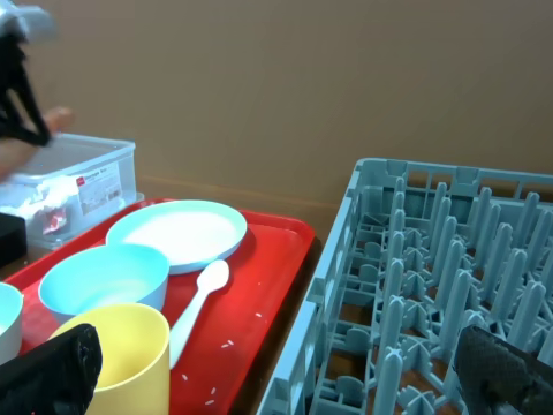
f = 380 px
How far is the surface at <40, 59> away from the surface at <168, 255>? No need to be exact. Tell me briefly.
563 mm or so.
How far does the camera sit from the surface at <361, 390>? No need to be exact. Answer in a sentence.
That's 294 mm.
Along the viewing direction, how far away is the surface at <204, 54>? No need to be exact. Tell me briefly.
Somewhere near 629 mm.
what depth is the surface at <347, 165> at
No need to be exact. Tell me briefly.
About 616 mm from the camera.
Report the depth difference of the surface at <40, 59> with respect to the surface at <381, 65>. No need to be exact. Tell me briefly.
Approximately 207 mm.
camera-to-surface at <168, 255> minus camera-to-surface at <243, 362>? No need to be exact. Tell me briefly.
157 mm behind.
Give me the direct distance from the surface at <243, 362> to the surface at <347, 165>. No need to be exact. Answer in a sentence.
It comes to 385 mm.
